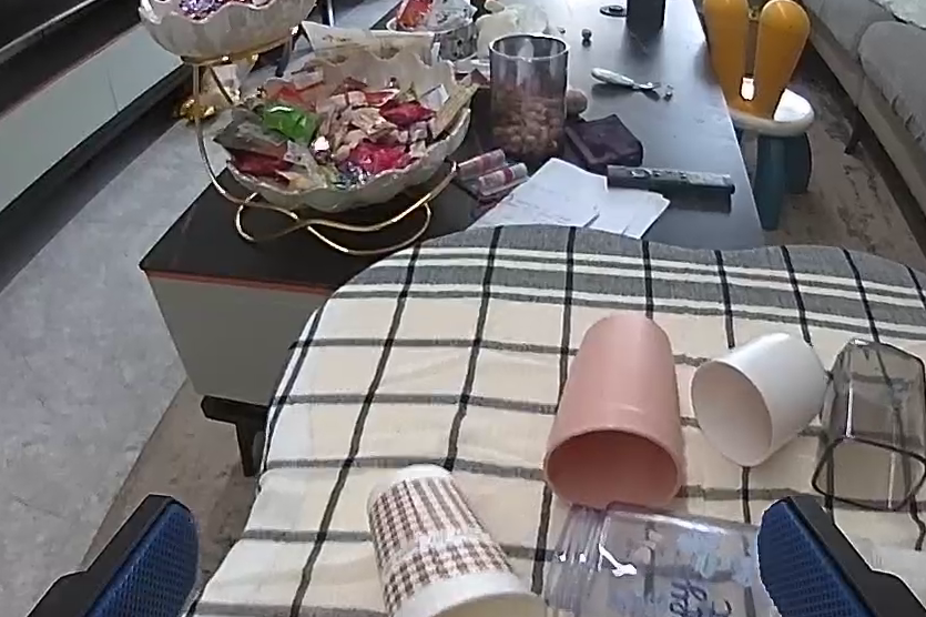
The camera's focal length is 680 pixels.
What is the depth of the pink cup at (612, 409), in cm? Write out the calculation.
Real span ≈ 6.4 cm
Edges: (558, 408), (679, 411)
Span in pixels = √((679 - 558)² + (411 - 408)²) = 121 px
Depth = focal length × real span / span in pixels = 680 × 6.4 / 121 = 36.0 cm
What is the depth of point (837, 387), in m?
0.374
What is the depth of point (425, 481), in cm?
33.0
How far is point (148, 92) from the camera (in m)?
1.807
